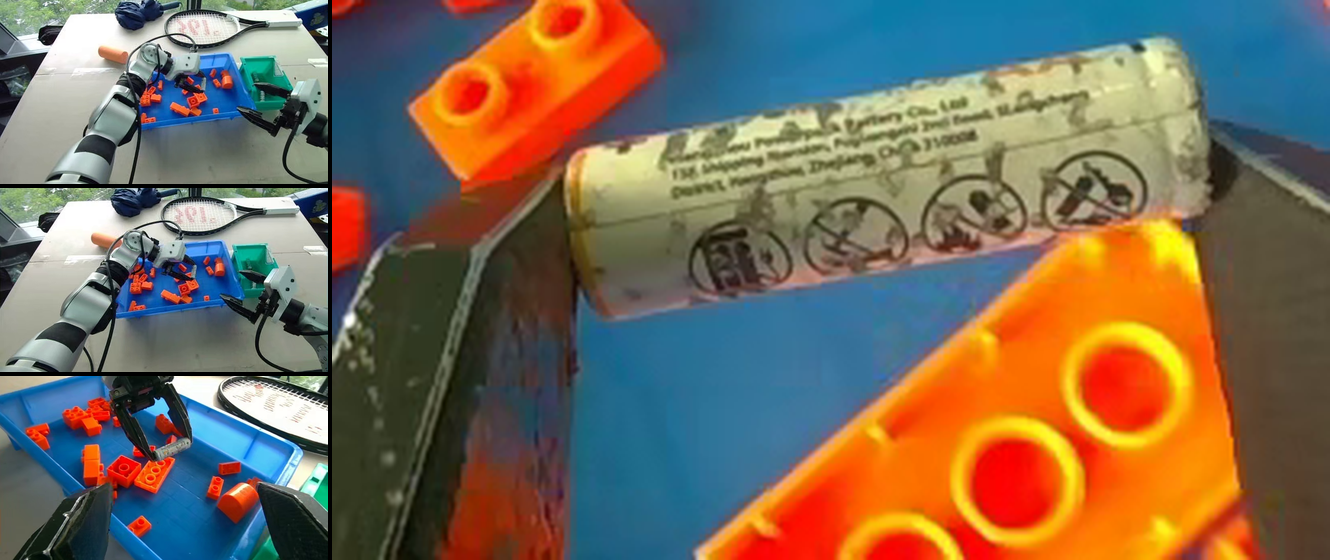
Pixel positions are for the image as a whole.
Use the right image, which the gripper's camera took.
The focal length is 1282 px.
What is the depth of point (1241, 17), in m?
0.156
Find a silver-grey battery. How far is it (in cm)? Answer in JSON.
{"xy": [887, 181], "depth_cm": 9.5}
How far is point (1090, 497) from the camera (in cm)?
12.5
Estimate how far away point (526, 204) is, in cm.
9.2
